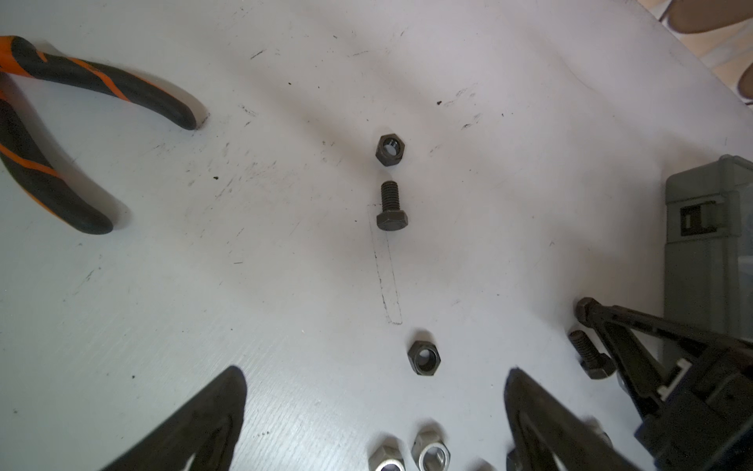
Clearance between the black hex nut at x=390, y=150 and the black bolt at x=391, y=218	0.016 metres
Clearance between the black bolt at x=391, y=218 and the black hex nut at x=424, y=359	0.080 metres
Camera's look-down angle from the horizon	76°
